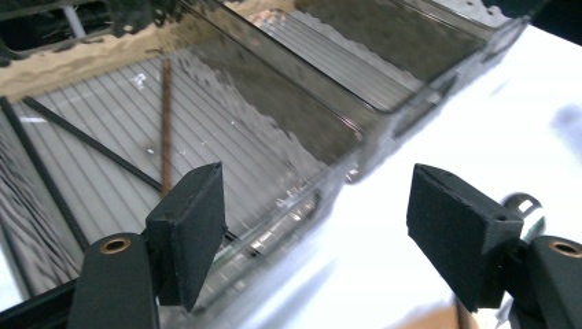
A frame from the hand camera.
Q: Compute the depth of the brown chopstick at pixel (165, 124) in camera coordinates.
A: 0.250 m
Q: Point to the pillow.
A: I don't see any pillow in this image.
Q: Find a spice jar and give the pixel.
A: I can't answer that: there isn't a spice jar in the photo.
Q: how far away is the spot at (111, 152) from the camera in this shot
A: 0.223 m
